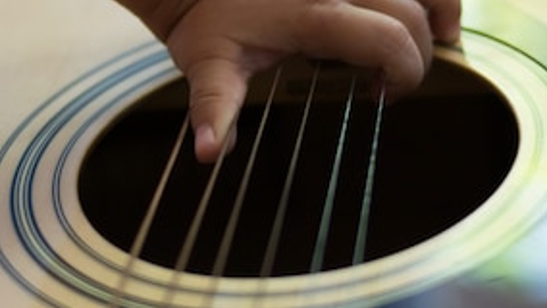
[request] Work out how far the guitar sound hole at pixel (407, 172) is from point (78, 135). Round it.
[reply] 0.08 m
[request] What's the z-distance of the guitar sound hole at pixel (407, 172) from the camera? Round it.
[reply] Close to 0.50 m.
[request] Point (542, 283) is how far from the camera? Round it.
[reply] Its depth is about 0.43 m.
